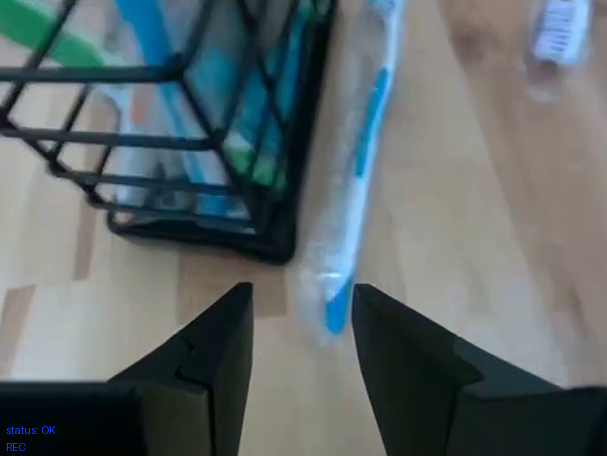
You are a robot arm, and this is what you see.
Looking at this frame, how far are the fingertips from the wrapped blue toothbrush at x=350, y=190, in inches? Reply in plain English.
Approximately 2.9 in.
